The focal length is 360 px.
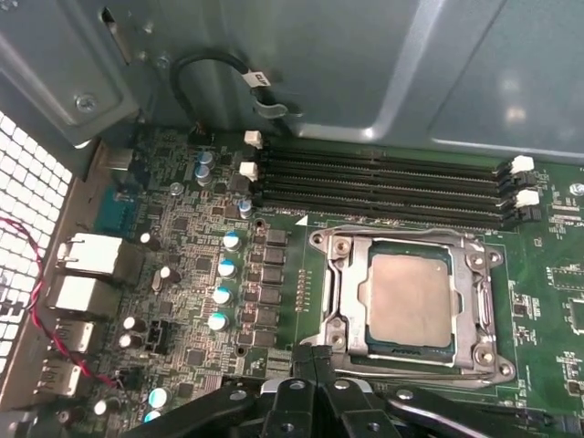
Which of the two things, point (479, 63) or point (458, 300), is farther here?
point (458, 300)

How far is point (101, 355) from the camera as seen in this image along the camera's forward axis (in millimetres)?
172

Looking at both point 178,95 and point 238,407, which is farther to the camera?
point 178,95

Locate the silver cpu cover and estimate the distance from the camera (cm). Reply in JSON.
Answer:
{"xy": [474, 302], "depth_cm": 17.6}

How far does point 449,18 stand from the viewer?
0.451ft

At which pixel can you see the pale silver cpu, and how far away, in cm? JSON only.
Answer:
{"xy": [411, 297], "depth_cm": 17.6}

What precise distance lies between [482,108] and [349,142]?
0.071 meters

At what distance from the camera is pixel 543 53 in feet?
0.483

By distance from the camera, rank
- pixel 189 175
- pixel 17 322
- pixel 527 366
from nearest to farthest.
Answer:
pixel 17 322, pixel 527 366, pixel 189 175

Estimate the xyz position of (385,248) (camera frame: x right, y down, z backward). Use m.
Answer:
(0.049, 0.013, -0.187)

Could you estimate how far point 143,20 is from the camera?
0.492 ft

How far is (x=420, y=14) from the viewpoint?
139 millimetres

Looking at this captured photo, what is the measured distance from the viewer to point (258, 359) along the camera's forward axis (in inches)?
6.79

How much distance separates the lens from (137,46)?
15.4 centimetres

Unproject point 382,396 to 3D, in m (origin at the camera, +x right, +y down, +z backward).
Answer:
(0.027, 0.051, -0.105)

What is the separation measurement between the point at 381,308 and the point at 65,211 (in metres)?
0.153

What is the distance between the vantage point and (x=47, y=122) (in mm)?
145

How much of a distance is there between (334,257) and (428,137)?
0.089 metres
